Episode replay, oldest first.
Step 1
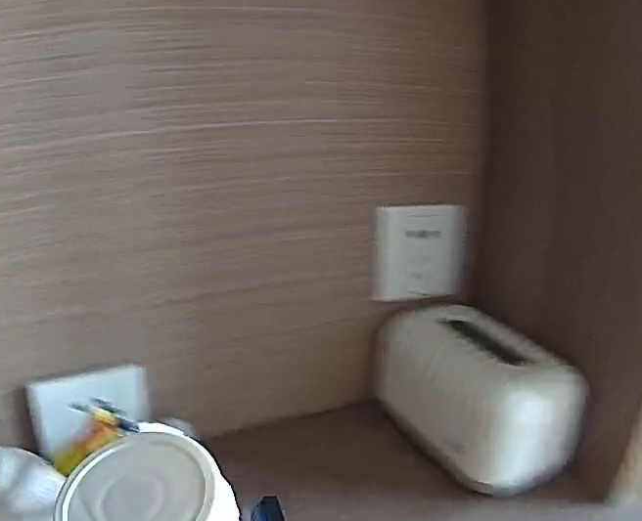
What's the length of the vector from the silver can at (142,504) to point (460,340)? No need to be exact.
I get 422mm.
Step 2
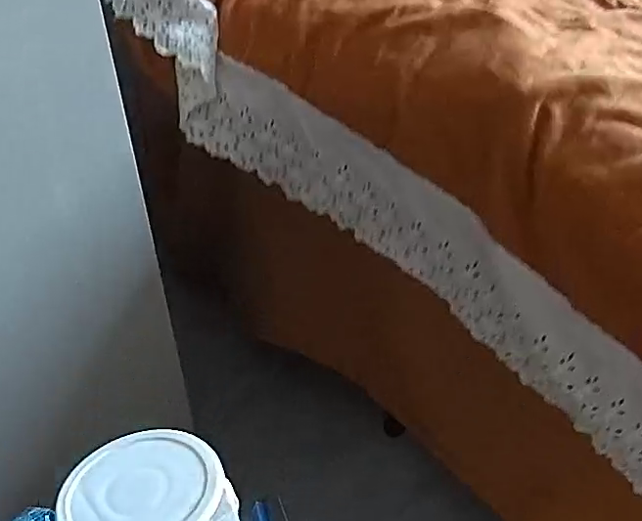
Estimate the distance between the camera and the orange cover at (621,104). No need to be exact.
Looks like 372mm.
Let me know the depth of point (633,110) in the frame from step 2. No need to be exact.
370mm, roughly.
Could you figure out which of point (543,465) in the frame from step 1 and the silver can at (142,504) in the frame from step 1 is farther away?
point (543,465) in the frame from step 1
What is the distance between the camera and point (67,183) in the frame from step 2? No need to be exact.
Around 337mm.
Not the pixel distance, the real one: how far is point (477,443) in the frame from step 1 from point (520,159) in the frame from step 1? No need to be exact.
Just about 242mm.
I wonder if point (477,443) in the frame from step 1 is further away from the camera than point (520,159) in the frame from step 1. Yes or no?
no
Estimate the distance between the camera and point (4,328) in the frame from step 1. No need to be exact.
The camera is 387mm from point (4,328) in the frame from step 1.
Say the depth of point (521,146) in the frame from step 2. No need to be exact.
369mm, roughly.
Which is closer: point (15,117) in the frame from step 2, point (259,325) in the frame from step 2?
Point (15,117) in the frame from step 2 is closer to the camera.
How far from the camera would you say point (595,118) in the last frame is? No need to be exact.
The camera is 363mm from point (595,118) in the last frame.
